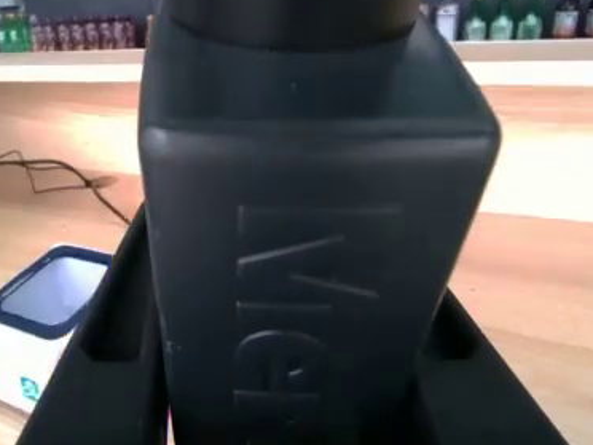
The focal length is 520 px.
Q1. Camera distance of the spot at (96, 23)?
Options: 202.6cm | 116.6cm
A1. 202.6cm

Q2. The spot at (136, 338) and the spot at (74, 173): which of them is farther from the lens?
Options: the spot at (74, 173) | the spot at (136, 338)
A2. the spot at (74, 173)

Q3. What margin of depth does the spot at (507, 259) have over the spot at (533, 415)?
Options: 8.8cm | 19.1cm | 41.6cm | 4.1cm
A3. 41.6cm

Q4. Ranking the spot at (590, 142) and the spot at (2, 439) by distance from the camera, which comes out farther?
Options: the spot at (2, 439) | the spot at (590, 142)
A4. the spot at (590, 142)

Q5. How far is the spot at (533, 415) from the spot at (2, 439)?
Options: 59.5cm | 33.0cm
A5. 33.0cm

